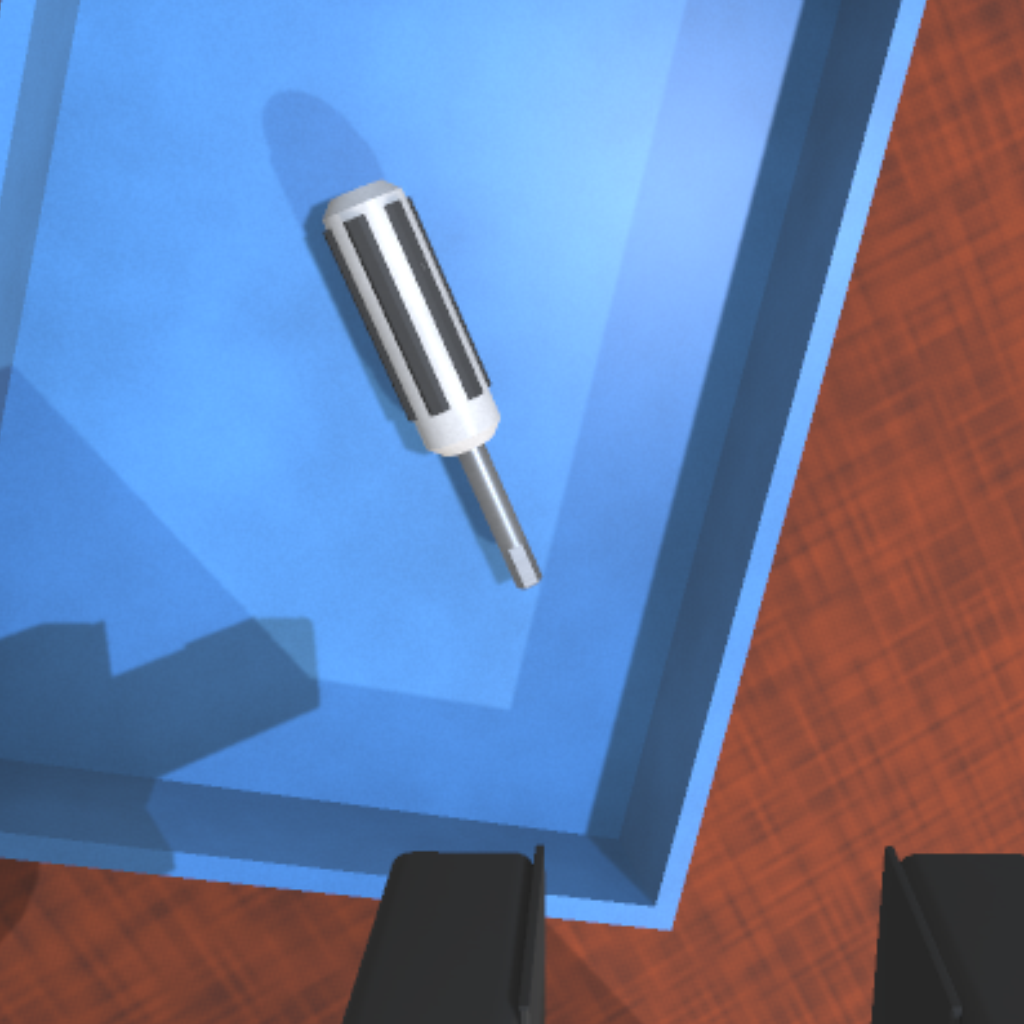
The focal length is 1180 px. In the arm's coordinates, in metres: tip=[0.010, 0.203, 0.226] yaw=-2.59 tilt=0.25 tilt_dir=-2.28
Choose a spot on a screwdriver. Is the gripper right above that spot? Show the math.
Screwdriver: at (424, 346)
Going straight down, the gripper lands at: (474, 543)
Error right in the picture ≈ -0.012 m
Error up in the picture ≈ 0.046 m
Picture right, in the arm's axes = (cos(yaw), sin(yaw)) = (cos(-2.59), sin(-2.59)) = (-0.852, -0.524)
Picture up, in the arm's axes = (-sin(yaw), cos(yaw)) = (0.524, -0.852)
Move = error right × picture right + error up × picture up = -0.012 × (-0.852, -0.524) + 0.046 × (0.524, -0.852) = (0.034, -0.033) m
Goal = tip + move = (0.010, 0.203) + (0.034, -0.033) = (0.044, 0.170) m
Length of the move = √(0.034² + (-0.033)²) = 0.047 m
Lined up (within 0.02 m)? 0.047 ≥ 0.02, so no
